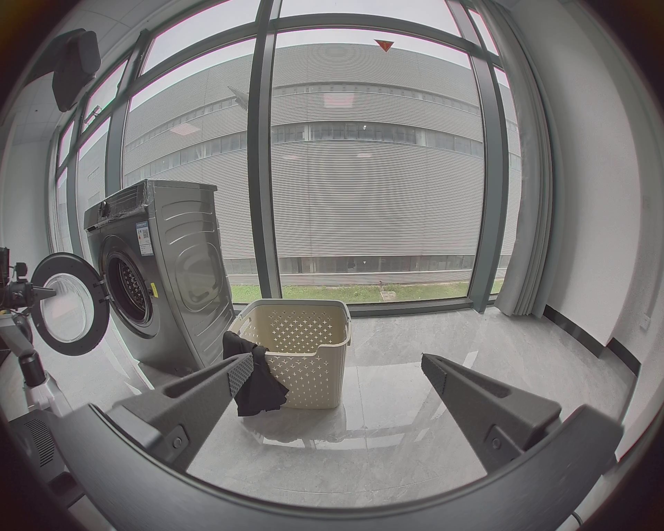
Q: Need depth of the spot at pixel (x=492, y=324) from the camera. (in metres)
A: 0.933
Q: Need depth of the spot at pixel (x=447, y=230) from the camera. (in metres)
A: 1.054
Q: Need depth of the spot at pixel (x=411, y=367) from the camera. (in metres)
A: 0.734
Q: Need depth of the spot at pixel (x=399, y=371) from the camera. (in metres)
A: 0.717
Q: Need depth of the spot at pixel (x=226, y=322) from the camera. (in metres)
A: 0.813
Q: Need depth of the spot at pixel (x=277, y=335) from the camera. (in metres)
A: 0.732
